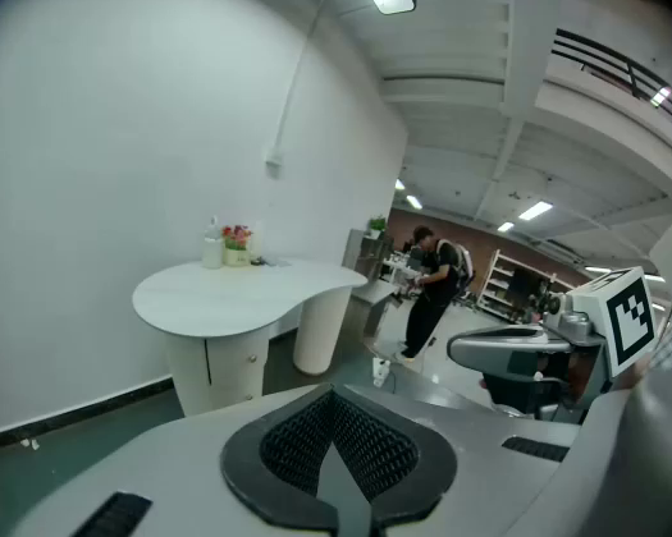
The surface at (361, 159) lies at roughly 64.6in from the camera.
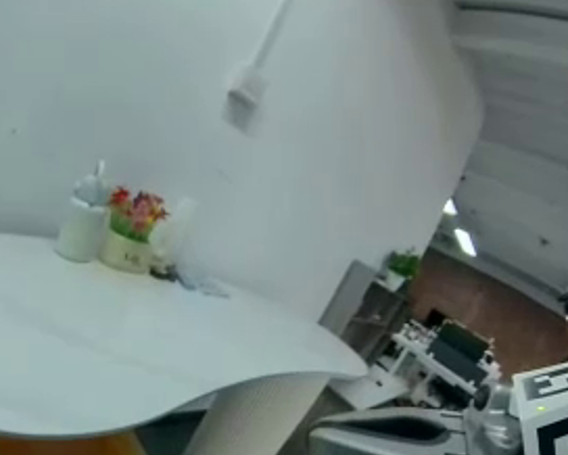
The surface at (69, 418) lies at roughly 8.7in from the camera.
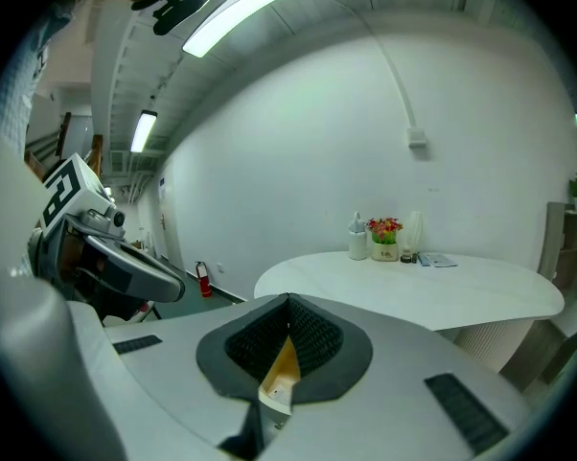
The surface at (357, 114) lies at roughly 24.2in from the camera.
